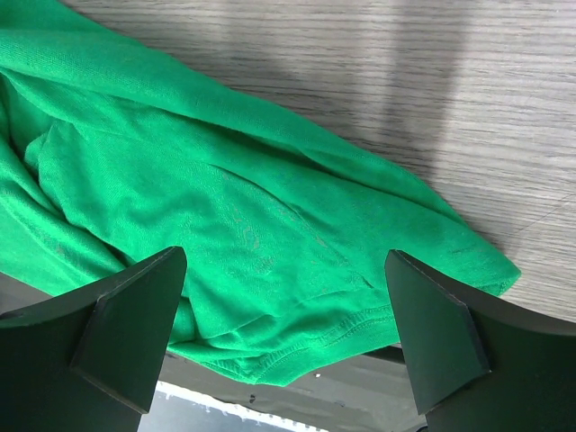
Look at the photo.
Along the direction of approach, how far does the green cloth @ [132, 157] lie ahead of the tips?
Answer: 64 millimetres
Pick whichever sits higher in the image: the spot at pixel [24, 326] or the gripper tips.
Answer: the gripper tips
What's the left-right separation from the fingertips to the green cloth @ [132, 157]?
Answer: left by 83 millimetres
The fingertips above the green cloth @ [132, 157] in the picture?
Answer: no
